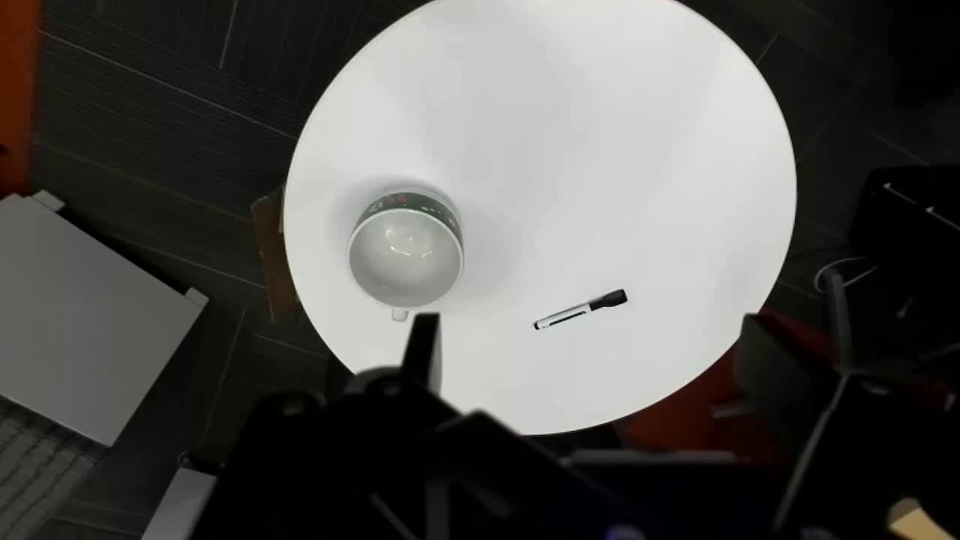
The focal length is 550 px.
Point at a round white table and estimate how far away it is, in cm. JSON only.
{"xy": [585, 151], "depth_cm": 60.4}
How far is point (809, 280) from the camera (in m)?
1.570
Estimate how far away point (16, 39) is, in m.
1.129
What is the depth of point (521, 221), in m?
0.643
